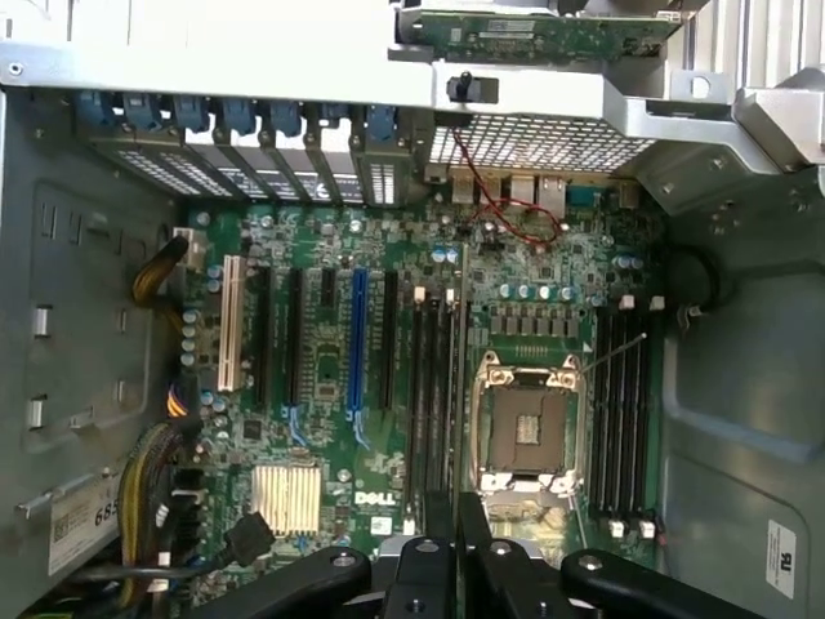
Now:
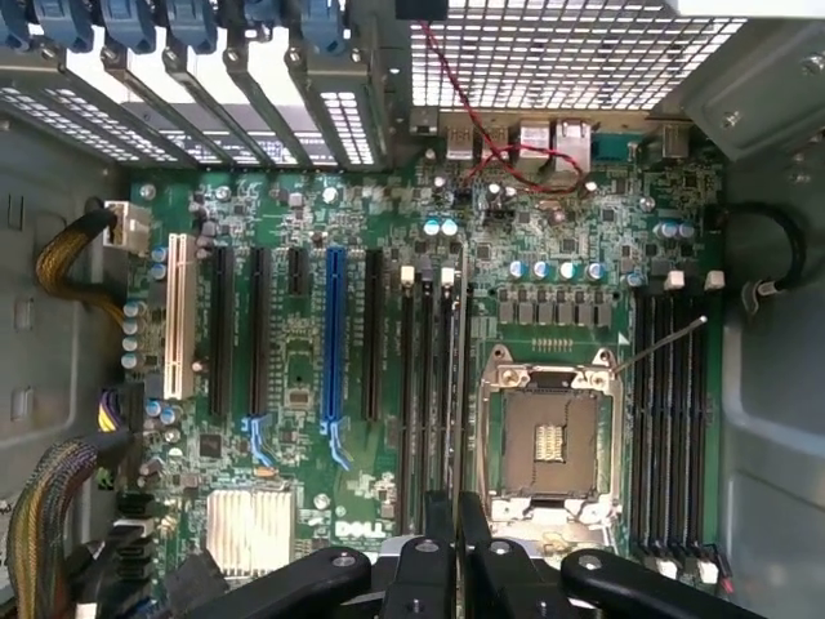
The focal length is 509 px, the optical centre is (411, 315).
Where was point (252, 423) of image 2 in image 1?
[291, 411]
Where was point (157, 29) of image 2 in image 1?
[257, 118]
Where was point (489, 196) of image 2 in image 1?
[484, 231]
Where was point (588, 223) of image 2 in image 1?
[561, 255]
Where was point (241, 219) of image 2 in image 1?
[281, 244]
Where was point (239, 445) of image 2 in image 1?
[276, 429]
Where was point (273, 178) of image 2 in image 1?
[309, 211]
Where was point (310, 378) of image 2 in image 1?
[336, 375]
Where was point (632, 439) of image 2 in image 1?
[592, 427]
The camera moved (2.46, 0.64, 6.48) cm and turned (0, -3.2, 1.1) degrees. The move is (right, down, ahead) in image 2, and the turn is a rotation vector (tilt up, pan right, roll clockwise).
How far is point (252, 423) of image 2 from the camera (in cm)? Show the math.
Same point in image 1: (291, 411)
Lens distortion: small
Without the rotation = (291, 411) rotated by (0, 3.2, -1.1) degrees = (322, 412)
Disparity in x = 322 - 252 = 70 px
Pixels from centre = 322 - 411 = -89 px
Depth = (focal length * move right - pixels from centre * move ahead) / disparity = (509 * 2.46 - (-89) * 6.48) / 70 = (1252.14 - (-576.72)) / 70 = 1828.86 / 70 = 26.1 cm
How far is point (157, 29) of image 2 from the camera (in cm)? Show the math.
Same point in image 1: (257, 118)
Lens distortion: small
Without the rotation = (257, 118) rotated by (0, 3.2, -1.1) degrees = (284, 124)
Disparity in x = 284 - 157 = 127 px
Pixels from centre = 284 - 411 = -127 px
Depth = (focal length * move right - pixels from centre * move ahead) / disparity = (509 * 2.46 - (-127) * 6.48) / 127 = (1252.14 - (-822.96)) / 127 = 2075.1 / 127 = 16.3 cm
